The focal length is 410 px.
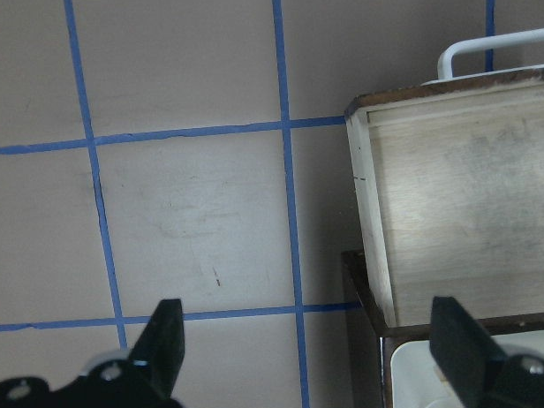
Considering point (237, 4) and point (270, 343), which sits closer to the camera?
point (237, 4)

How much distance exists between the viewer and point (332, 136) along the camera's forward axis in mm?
493

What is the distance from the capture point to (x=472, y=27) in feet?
1.53

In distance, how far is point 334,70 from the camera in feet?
1.57

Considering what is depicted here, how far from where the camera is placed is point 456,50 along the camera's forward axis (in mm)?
336

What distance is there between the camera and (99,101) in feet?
1.62

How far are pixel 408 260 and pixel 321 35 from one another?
0.27m

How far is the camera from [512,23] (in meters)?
0.46

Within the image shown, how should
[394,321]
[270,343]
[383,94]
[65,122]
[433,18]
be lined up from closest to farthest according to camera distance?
[383,94]
[394,321]
[433,18]
[65,122]
[270,343]

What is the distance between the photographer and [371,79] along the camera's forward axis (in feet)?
1.57

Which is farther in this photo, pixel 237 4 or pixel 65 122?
pixel 65 122

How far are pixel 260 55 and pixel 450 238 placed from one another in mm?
289

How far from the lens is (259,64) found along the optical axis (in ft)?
1.58

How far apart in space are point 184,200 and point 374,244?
26.0cm

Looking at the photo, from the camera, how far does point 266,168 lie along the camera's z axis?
1.652ft

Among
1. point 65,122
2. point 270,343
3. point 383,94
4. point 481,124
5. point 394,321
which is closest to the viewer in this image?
point 383,94

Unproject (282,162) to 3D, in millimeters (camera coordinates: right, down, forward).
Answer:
(12, -51, 501)

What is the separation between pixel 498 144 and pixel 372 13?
207mm

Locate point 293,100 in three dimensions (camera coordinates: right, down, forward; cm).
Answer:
(2.6, -12.3, 48.7)

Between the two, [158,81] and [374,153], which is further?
[158,81]

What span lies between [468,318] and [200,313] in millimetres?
460

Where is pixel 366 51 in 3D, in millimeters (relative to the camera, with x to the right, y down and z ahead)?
(109, -176, 474)

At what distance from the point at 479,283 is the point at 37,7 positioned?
564 millimetres
